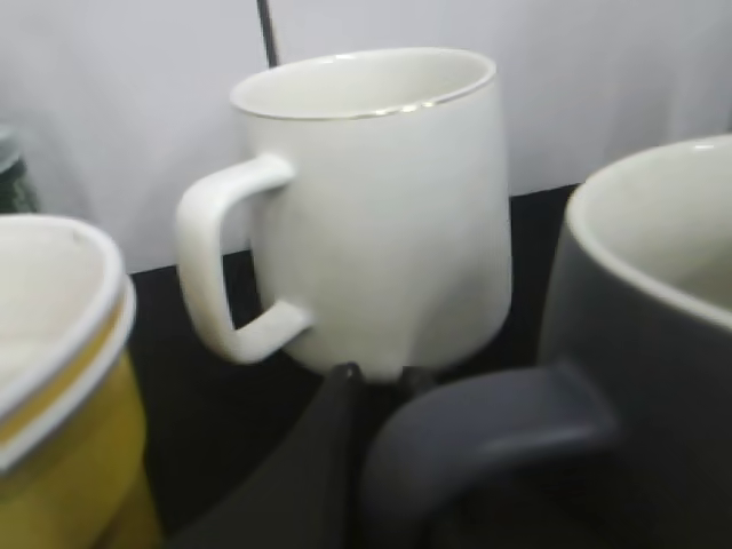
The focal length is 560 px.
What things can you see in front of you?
White mug, dark grey mug, stacked yellow cups
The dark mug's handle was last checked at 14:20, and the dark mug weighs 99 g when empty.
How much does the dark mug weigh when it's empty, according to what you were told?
The dark mug weighs 99 g when empty.
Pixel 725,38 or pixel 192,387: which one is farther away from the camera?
pixel 725,38
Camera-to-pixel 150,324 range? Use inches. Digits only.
9
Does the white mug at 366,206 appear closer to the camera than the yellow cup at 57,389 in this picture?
no
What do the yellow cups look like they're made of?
They look like they're made of paper.
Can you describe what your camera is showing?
A white mug with a shiny rim stands on a black surface against a pale wall, with a dark grey mug to the right and stacked yellow cups to the left.
